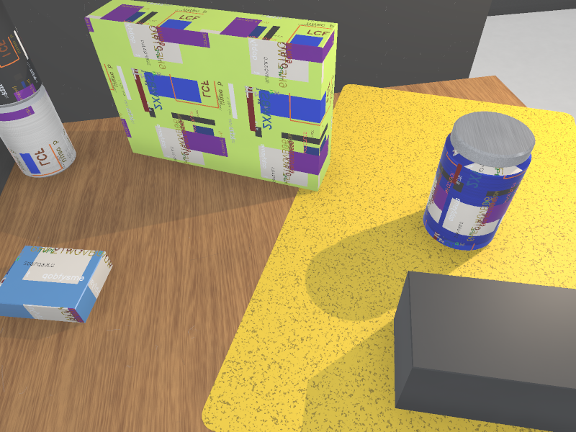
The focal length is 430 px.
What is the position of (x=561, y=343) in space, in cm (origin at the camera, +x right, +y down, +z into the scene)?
(20.2, 9.4, 31.5)

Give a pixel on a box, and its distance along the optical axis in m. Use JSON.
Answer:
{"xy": [222, 87], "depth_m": 0.486}

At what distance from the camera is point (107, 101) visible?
2.504ft

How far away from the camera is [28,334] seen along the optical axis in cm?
42.3

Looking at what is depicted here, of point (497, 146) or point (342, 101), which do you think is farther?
point (342, 101)

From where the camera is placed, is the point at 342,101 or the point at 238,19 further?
the point at 342,101

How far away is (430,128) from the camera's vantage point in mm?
641

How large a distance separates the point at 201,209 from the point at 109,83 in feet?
0.647

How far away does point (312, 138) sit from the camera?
49.5 centimetres

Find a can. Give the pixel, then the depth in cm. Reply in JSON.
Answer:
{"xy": [37, 137], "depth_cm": 54.3}

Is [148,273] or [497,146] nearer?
[497,146]

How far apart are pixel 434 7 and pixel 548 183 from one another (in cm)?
37.6

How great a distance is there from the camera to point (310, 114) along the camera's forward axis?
1.550 feet

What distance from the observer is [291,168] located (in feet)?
1.767

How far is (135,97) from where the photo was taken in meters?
0.541

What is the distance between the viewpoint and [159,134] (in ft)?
1.882

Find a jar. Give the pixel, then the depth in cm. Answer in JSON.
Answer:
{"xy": [477, 178], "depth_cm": 40.2}

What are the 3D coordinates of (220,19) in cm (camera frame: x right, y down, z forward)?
(-7.4, -21.5, 46.7)

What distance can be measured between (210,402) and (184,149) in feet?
1.096
